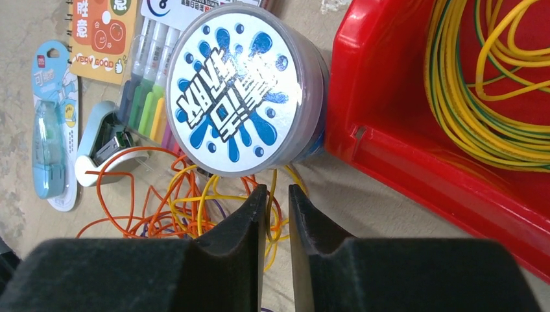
**Question:** So how far away from us is the round blue-and-white tub at column 239, row 91 in this picture, in inches? Format: JSON
**Answer:** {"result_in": 4.1}

**Question:** If you measured from the camera, would the spot at pixel column 281, row 54 or the spot at pixel column 106, row 117 be closer? Format: JSON
**Answer:** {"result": "spot at pixel column 281, row 54"}

**Question:** what depth is the red bin at column 414, row 149 at
Measure in inches. Format: JSON
**Answer:** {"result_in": 4.1}

